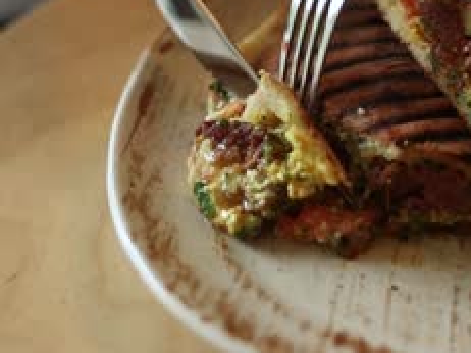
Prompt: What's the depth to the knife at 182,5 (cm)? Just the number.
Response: 63.6

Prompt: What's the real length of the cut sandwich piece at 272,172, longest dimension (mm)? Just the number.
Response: 72

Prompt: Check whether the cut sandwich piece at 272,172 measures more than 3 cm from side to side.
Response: Yes.

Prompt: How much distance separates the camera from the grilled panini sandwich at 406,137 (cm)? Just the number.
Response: 58.1

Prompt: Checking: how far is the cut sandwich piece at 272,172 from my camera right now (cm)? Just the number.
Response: 58.2

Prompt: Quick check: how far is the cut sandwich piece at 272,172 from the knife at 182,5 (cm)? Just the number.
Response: 8.8

